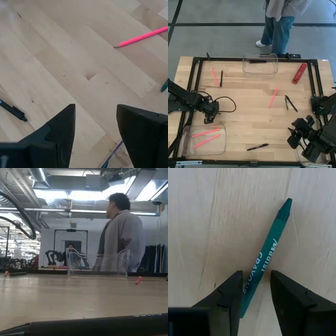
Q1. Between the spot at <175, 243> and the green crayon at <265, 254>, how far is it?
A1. 6.3 cm.

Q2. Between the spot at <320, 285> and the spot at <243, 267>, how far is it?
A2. 6.0 cm.

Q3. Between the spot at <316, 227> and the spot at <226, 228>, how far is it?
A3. 6.2 cm.

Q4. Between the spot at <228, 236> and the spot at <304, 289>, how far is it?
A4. 5.8 cm.

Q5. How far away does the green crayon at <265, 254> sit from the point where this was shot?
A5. 10.3 cm.

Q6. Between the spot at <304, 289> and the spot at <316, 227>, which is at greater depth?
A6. The spot at <316, 227>.

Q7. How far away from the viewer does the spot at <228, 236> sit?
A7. 10.4 cm.

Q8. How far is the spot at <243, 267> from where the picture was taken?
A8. 10.9 cm.

